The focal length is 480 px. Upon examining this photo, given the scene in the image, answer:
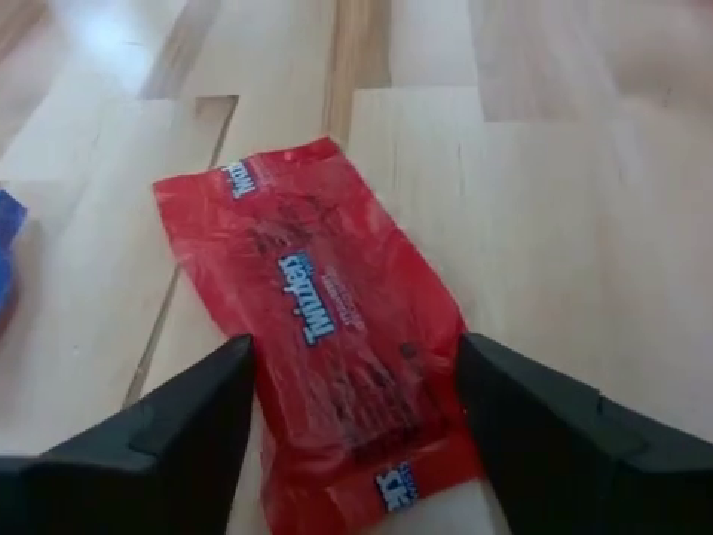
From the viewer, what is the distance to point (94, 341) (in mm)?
108

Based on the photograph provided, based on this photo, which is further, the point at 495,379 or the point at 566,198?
the point at 566,198

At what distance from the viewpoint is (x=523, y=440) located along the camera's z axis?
0.265ft

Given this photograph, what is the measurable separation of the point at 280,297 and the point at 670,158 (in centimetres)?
10.3

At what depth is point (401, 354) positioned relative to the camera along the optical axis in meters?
0.098

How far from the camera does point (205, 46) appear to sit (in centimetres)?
17.3

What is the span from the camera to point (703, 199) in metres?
0.119

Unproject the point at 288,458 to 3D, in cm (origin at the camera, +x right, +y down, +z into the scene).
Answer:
(-1.3, 3.5, 8.7)

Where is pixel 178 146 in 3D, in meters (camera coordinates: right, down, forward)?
(-0.055, -0.037, 0.143)

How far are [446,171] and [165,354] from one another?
0.084 meters

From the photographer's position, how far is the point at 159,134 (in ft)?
0.483

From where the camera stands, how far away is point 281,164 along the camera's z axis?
129 mm

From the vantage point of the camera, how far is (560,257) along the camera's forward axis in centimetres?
11.3

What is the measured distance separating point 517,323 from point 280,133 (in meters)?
0.086

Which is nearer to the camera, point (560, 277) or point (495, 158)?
point (560, 277)

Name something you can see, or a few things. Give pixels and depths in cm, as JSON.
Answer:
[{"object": "flat red shiny-wrapped sweet", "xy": [333, 318], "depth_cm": 10.0}]

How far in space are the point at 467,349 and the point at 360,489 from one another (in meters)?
0.034

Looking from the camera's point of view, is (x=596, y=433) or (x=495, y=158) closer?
(x=596, y=433)
